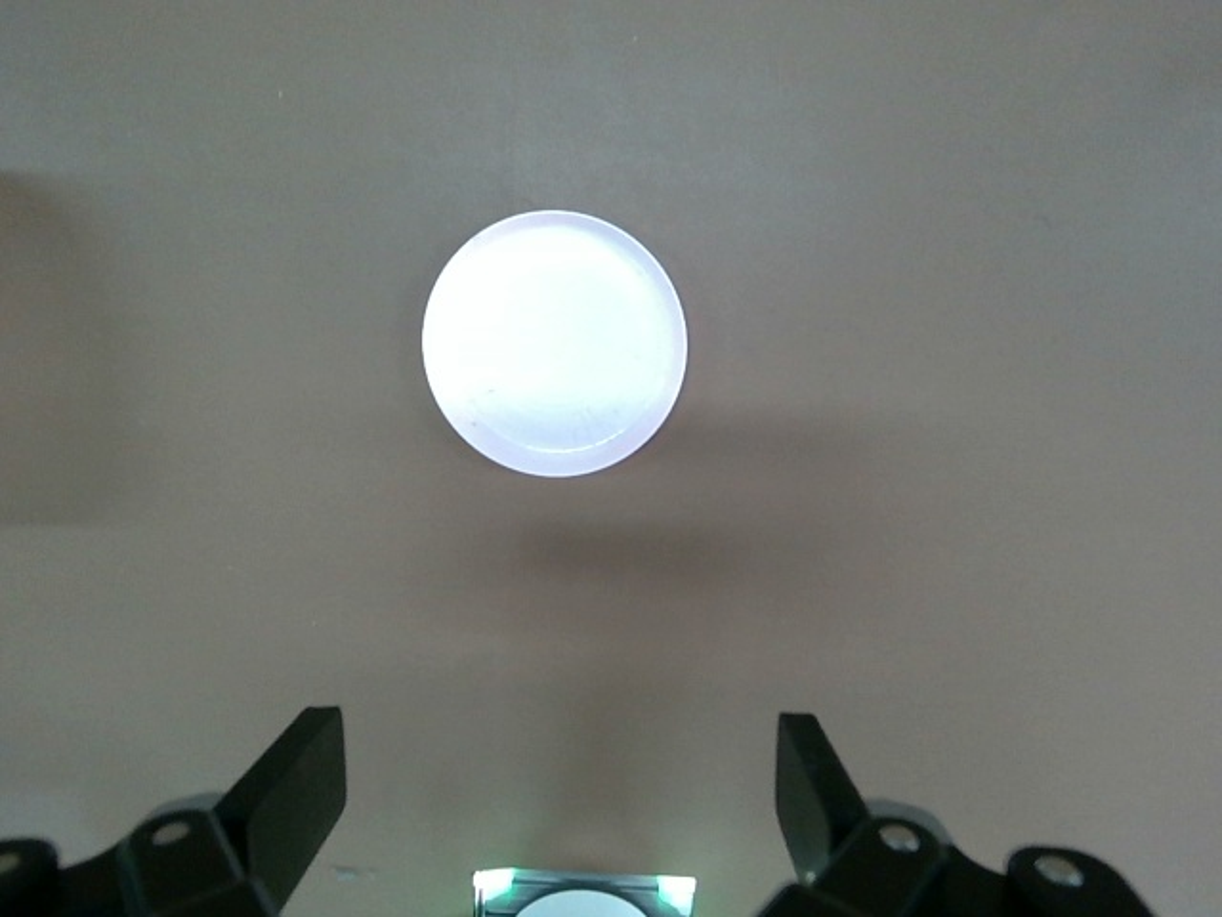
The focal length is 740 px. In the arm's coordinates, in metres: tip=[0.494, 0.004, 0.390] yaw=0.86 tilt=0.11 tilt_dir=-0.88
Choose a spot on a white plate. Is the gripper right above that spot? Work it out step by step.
White plate: at (554, 342)
Going straight down, the gripper lands at: (604, 427)
Offset right in the image ≈ -0.035 m
Offset up in the image ≈ 0.061 m
Image right, in the arm's axes = (cos(yaw), sin(yaw)) = (cos(0.86), sin(0.86)) = (0.652, 0.758)
Image up, in the arm's axes = (-sin(yaw), cos(yaw)) = (-0.758, 0.652)
Move = offset right × image right + offset up × image up = -0.035 × (0.652, 0.758) + 0.061 × (-0.758, 0.652) = (-0.069, 0.013) m
Goal = tip + move = (0.494, 0.004) + (-0.069, 0.013) = (0.425, 0.017) m
Length of the move = √((-0.069)² + 0.013²) = 0.070 m
Lined up (within 0.02 m)? 0.070 ≥ 0.02, so no
